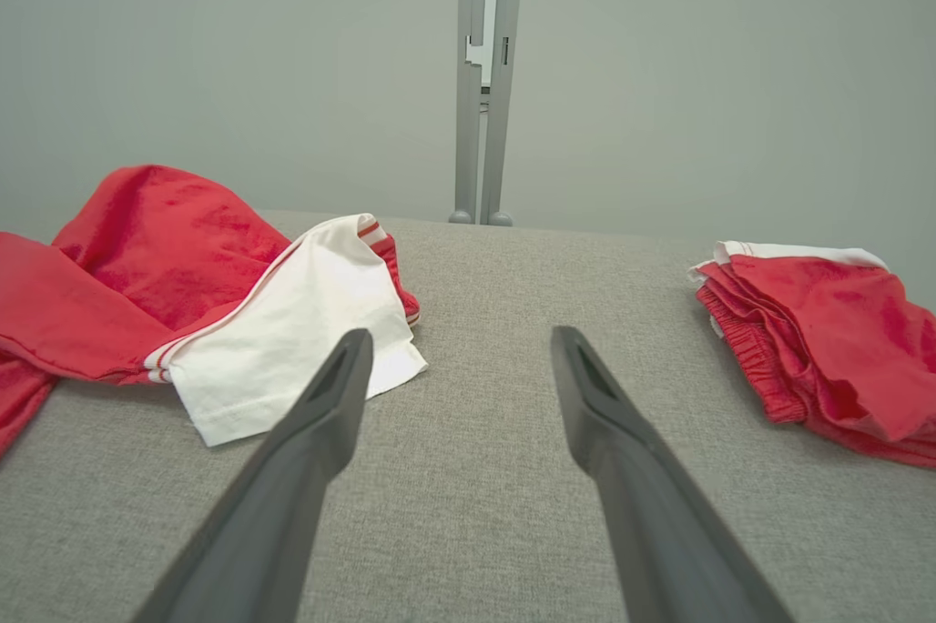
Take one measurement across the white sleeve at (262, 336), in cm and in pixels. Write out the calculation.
True span: about 13.5 cm
Edges: (150, 373), (396, 293)
Span in pixels = sqrt((396 - 150)^2 + (373 - 293)^2) = 259 px
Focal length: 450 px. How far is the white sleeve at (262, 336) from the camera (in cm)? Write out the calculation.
Depth = focal length * true span / span in pixels = 450 * 13.5 / 259 = 23.5 cm
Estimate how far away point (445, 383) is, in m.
0.262
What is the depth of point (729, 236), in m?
0.745
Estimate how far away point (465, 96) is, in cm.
67.4
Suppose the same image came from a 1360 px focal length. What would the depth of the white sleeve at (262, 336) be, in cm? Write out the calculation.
Depth = focal length * true span / span in pixels = 1360 * 13.5 / 259 = 70.9 cm
